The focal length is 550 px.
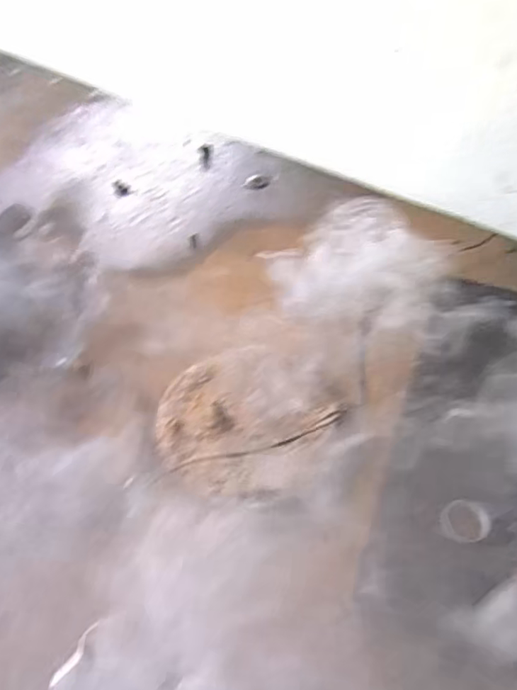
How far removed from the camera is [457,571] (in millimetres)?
520

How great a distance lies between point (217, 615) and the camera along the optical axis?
750 mm

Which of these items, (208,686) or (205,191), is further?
(205,191)

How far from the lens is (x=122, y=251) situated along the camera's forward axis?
1203 mm

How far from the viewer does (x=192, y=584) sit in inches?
30.34

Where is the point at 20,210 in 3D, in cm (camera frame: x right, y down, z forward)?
(-59.3, -33.5, 137.4)

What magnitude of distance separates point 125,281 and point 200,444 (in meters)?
0.451

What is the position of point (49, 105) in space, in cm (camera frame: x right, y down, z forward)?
(-63.7, -73.2, 168.7)

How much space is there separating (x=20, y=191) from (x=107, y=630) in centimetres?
110.3

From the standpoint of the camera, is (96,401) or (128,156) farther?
(128,156)

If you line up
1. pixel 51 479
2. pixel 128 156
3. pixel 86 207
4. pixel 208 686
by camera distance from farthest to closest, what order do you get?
pixel 128 156 > pixel 86 207 > pixel 51 479 > pixel 208 686

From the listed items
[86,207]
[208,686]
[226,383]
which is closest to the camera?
[208,686]

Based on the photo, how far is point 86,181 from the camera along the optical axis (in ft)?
4.716

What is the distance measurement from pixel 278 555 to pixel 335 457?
0.158 meters

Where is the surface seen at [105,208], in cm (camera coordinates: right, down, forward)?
(-37.6, -33.6, 136.2)

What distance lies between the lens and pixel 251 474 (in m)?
0.824

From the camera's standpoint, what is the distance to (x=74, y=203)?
1.385m

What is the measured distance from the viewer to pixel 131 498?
816 millimetres

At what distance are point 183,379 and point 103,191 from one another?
692mm

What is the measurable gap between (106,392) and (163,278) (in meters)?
0.304

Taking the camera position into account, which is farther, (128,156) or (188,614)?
(128,156)

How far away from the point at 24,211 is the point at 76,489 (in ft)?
2.755

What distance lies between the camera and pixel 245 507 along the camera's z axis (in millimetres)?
802
